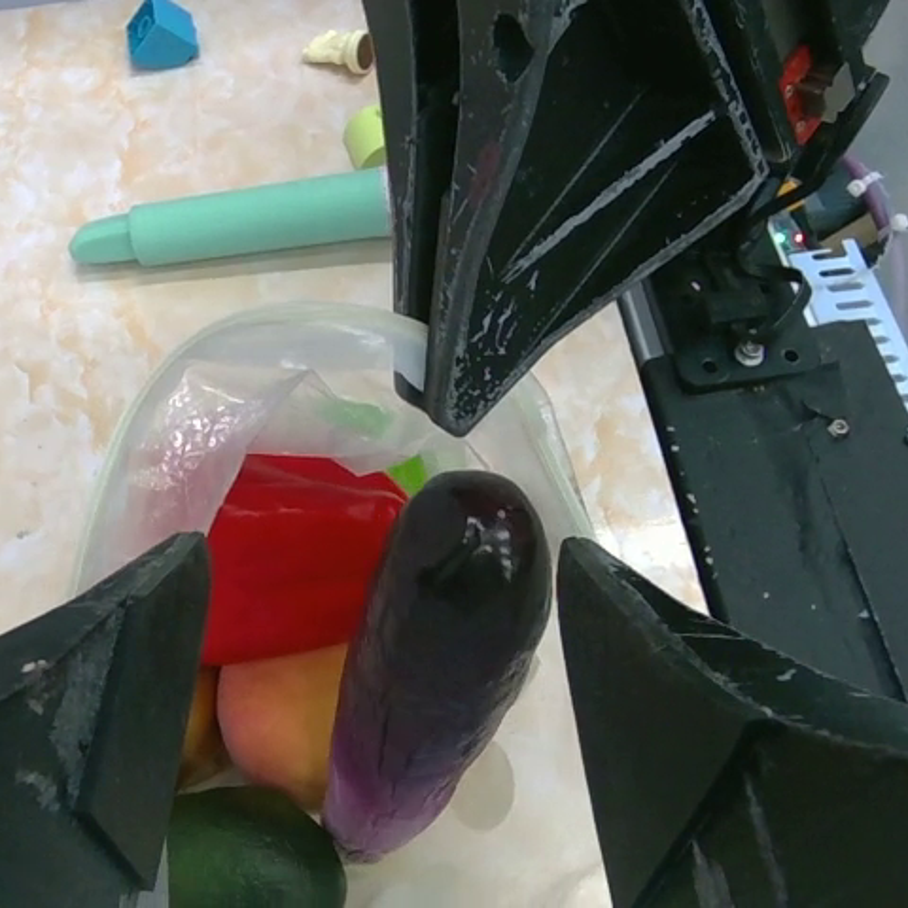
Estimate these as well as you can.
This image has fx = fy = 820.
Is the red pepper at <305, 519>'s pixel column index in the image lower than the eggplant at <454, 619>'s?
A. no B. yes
B. yes
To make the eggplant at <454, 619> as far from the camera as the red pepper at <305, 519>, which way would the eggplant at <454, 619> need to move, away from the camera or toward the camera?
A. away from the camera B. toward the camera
A. away from the camera
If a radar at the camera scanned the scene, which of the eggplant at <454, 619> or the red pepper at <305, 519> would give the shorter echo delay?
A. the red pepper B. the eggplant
B. the eggplant
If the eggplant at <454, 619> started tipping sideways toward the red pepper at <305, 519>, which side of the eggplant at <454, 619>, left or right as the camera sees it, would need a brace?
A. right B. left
B. left
